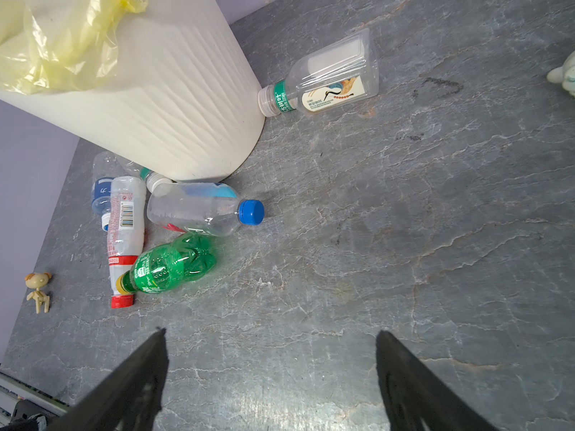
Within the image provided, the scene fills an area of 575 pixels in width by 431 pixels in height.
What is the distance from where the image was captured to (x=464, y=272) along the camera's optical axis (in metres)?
0.236

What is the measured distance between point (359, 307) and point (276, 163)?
0.207 meters

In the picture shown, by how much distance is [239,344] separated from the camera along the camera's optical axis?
0.299 meters

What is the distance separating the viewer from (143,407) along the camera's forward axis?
0.258ft

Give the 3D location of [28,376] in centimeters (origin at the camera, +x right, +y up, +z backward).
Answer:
(-51.0, -29.7, -44.9)

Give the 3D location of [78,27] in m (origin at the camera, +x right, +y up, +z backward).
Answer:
(-0.151, 0.127, -0.159)

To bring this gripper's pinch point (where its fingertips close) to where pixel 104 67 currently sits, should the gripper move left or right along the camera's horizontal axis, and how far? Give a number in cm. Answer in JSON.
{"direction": "left", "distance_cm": 13.9}

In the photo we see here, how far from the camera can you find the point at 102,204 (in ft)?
1.372

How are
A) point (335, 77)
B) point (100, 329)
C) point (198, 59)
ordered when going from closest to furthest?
point (198, 59), point (335, 77), point (100, 329)

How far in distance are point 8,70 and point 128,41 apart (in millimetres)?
88

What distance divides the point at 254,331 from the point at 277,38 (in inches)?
18.00

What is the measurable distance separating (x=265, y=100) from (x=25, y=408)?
0.644 meters

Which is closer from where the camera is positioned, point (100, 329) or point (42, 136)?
point (100, 329)

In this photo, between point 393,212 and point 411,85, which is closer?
point 393,212

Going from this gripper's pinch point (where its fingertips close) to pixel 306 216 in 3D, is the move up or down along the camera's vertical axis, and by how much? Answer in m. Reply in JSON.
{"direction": "up", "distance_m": 0.046}

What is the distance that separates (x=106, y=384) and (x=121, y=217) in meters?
0.395

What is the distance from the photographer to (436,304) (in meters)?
0.237

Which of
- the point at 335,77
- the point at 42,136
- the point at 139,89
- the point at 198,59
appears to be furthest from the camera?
the point at 42,136

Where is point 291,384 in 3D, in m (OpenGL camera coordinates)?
(0.003, -0.168, -0.265)

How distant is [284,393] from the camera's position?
265mm

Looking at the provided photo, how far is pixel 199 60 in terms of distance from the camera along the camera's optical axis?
248 millimetres

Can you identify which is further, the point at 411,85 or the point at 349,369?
the point at 411,85

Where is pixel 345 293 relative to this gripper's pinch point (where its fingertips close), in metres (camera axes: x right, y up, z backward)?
(0.069, -0.031, -0.173)

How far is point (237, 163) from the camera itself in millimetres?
373

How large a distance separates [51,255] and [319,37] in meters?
0.732

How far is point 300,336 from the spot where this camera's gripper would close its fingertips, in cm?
19.6

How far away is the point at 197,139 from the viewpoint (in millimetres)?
297
